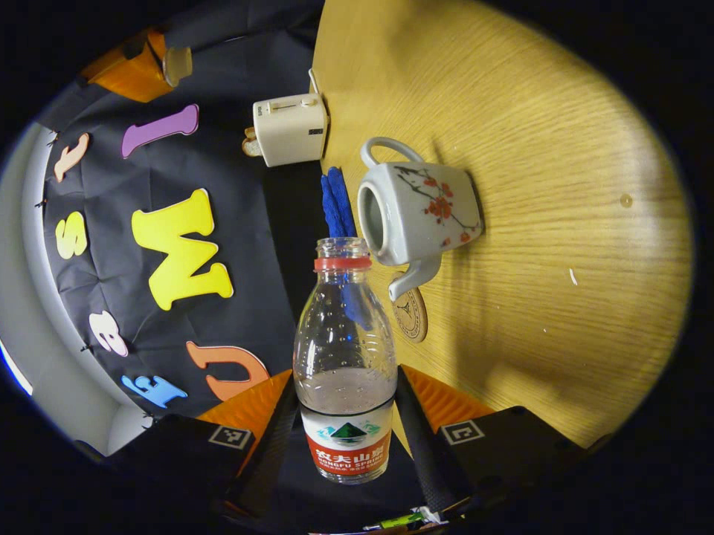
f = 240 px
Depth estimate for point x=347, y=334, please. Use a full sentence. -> Point x=347, y=334 has a depth from the camera of 0.098 m.
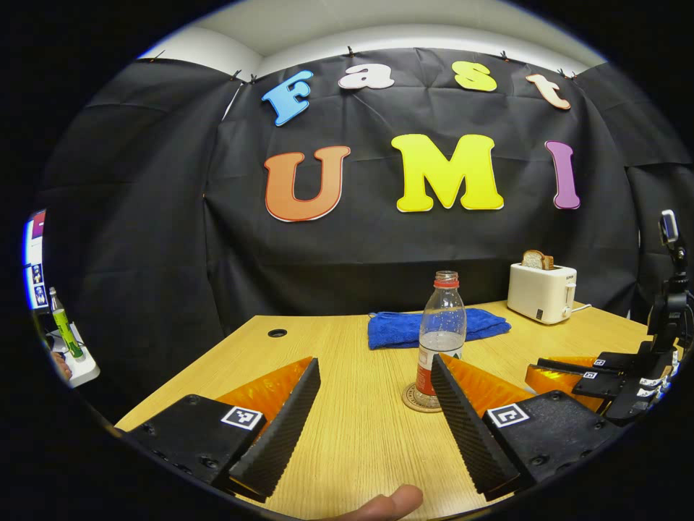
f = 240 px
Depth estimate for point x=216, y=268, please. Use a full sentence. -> Point x=216, y=268 has a depth from the camera of 0.632 m.
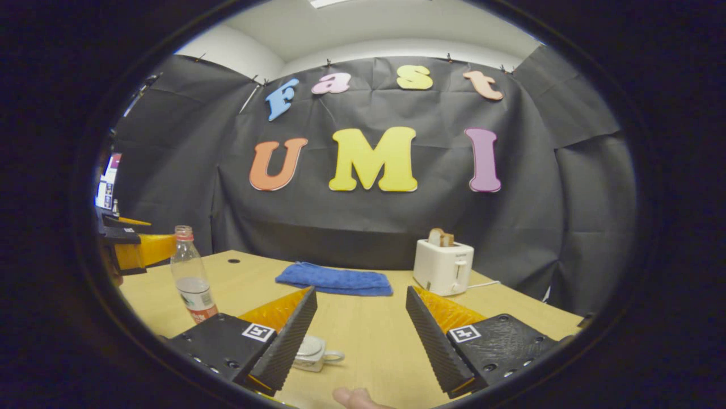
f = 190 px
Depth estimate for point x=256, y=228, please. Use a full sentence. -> Point x=256, y=228 has a depth from the camera of 0.746 m.
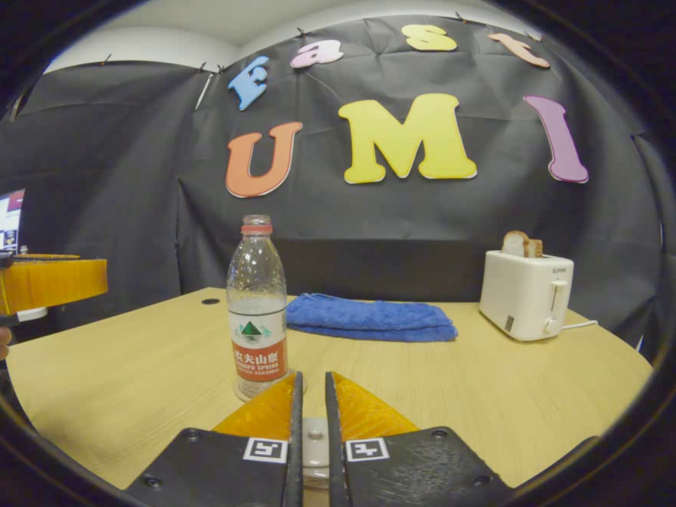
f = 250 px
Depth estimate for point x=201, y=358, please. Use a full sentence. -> Point x=201, y=358 has a depth from the camera of 0.308 m.
